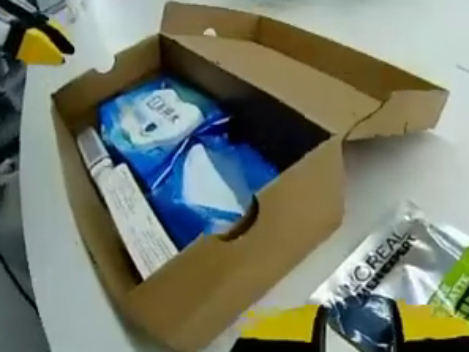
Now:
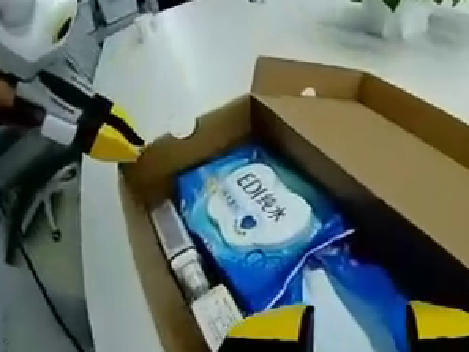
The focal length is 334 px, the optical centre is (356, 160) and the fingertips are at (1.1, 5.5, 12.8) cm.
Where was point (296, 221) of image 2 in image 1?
[187, 120]
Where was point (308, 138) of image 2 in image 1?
[200, 53]
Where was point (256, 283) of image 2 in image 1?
[152, 165]
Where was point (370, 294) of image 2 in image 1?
[236, 157]
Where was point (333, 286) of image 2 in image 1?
[208, 154]
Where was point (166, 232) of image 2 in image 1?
[88, 150]
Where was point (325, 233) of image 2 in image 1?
[207, 121]
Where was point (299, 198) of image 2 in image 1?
[192, 106]
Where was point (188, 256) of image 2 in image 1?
[104, 163]
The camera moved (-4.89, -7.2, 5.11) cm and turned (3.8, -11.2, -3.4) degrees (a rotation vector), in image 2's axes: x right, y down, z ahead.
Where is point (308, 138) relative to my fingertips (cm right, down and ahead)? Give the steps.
Same point in image 1: (200, 53)
Lens distortion: too large to triangulate
Depth ≈ 25.5 cm
Right of the camera = (x - centre x) · depth / focal length = (308 - 356) · 25.5 / 334 = -3.7 cm
Down from the camera = (y - centre y) · depth / focal length = (138 - 160) · 25.5 / 334 = -1.7 cm
From the fingertips = (right, down, depth) - fingertips = (-3.7, -1.7, 25.5) - (1.1, 5.5, 12.8) = (-4.8, -7.2, 12.7) cm
Would closing now pinch that exact spot? no
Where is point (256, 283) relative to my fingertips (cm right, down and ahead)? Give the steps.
Same point in image 1: (152, 165)
Lens distortion: too large to triangulate
Depth ≈ 20.9 cm
Right of the camera ≈ -6.8 cm
Down from the camera ≈ 8.4 cm
From the fingertips = (right, down, depth) - fingertips = (-6.8, 8.4, 20.9) - (1.1, 5.5, 12.8) = (-7.9, 2.9, 8.1) cm
Would closing now pinch that exact spot? no
